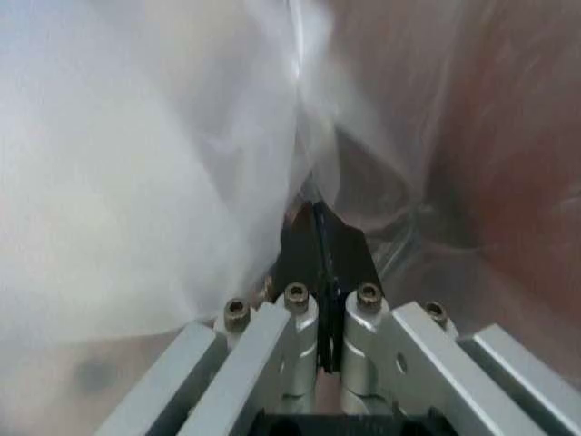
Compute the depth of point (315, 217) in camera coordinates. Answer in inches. approx. 5.1 in
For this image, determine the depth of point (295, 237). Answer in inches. approx. 4.8 in
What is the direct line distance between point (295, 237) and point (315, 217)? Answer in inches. approx. 0.5 in
